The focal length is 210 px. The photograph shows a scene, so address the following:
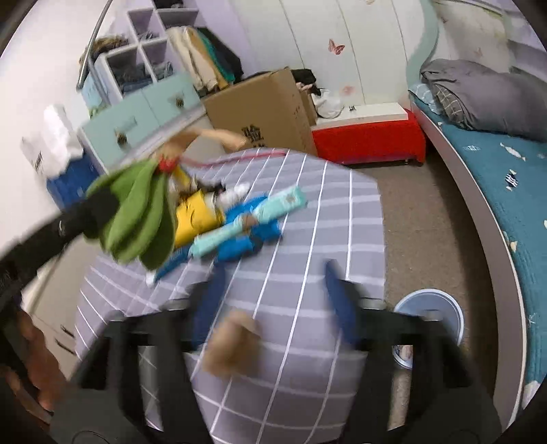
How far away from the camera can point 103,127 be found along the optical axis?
62.3cm

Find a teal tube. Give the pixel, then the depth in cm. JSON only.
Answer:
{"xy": [274, 208], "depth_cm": 25.2}

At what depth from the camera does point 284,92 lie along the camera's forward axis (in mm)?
942

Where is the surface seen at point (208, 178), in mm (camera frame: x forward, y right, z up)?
(432, -141, 69)

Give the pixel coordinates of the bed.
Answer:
(495, 163)

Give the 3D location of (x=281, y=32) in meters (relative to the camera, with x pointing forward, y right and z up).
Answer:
(1.148, 0.048, 1.328)

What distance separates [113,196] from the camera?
0.306ft

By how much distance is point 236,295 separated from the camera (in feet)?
0.636

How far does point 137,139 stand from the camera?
79.3 centimetres

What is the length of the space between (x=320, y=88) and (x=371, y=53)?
0.509 m

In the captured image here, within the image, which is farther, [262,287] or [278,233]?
[278,233]

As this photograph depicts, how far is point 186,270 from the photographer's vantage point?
24.4cm

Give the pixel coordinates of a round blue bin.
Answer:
[430,307]

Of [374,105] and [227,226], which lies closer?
[227,226]

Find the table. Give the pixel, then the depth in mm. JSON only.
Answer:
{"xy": [307, 238], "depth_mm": 218}

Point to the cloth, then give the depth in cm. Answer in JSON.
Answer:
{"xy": [140, 219], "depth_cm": 9.8}

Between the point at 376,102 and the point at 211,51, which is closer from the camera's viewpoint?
the point at 211,51

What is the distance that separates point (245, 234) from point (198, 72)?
49.76 inches

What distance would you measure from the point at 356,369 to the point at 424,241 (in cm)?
100.8

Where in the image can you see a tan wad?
(232, 345)

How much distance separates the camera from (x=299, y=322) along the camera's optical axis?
15.3cm

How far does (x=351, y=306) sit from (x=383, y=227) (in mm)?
141

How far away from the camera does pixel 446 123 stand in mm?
773
